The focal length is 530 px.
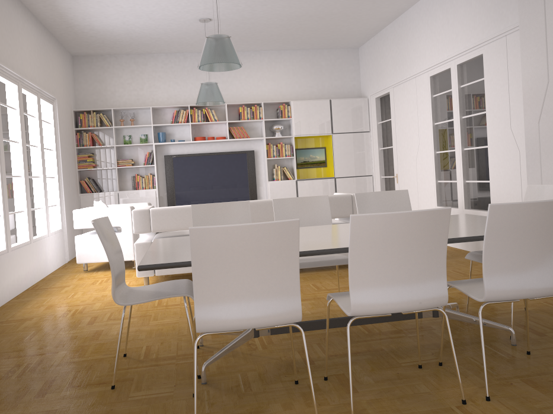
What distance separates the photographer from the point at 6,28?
5867 mm

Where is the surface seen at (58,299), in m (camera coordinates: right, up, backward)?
(-2.21, -0.94, -5.35)

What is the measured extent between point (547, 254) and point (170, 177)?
779 centimetres

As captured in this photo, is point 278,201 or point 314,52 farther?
point 314,52

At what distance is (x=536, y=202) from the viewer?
2.40 m

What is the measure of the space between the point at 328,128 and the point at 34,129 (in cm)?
510

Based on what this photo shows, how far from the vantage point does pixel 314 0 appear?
7197 millimetres

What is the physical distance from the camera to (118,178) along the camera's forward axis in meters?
9.38

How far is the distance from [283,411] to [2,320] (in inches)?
128

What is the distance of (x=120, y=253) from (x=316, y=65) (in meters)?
7.61

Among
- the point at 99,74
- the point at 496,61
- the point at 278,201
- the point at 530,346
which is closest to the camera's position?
the point at 530,346

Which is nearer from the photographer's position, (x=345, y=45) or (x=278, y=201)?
(x=278, y=201)

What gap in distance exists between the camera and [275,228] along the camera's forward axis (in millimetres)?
2234

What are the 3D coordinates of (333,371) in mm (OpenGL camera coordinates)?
(322, -923, -2981)

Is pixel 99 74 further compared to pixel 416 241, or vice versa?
pixel 99 74

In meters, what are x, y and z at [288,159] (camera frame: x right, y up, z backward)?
(0.23, 0.92, -9.99)

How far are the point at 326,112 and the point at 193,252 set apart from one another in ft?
25.9

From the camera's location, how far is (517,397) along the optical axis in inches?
99.3

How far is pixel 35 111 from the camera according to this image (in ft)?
22.8

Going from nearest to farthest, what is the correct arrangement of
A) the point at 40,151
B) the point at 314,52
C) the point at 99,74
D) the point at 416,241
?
the point at 416,241, the point at 40,151, the point at 99,74, the point at 314,52

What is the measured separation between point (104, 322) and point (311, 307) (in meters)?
1.71

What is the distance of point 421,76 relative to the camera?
7626 mm

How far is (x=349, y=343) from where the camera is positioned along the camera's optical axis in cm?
244
